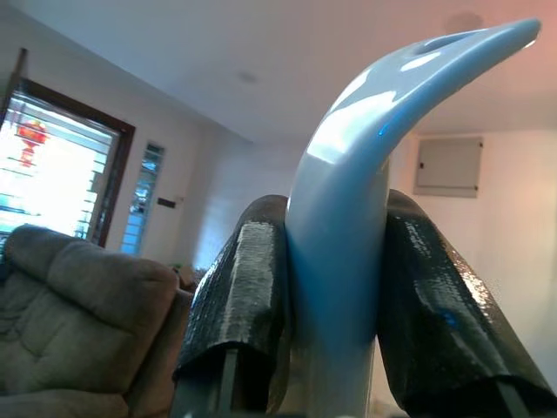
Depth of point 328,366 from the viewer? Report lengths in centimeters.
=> 7.8 centimeters
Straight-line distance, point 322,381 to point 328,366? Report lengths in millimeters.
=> 5 millimeters
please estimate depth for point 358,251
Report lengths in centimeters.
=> 6.8 centimeters
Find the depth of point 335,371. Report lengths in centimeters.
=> 7.8 centimeters
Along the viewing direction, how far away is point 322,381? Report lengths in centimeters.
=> 8.0 centimeters
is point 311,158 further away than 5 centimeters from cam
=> Yep
